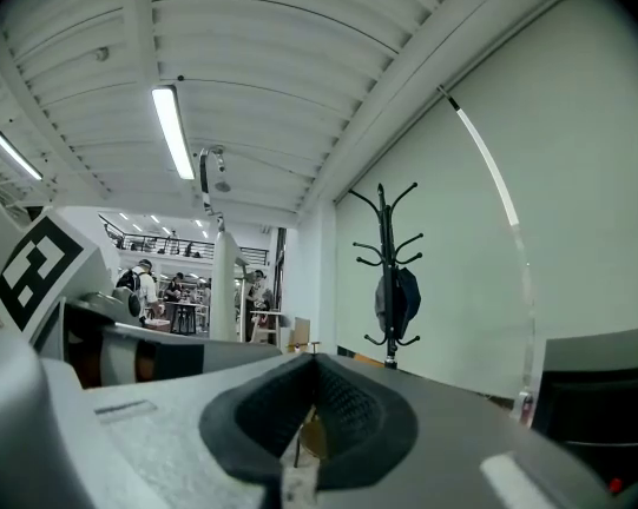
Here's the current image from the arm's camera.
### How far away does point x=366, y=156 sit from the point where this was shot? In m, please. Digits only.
1.7

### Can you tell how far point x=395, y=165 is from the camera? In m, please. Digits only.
1.4

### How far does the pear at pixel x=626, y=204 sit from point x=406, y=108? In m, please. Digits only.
not in the image

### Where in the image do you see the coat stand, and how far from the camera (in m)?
x=390, y=259, 0.7 m

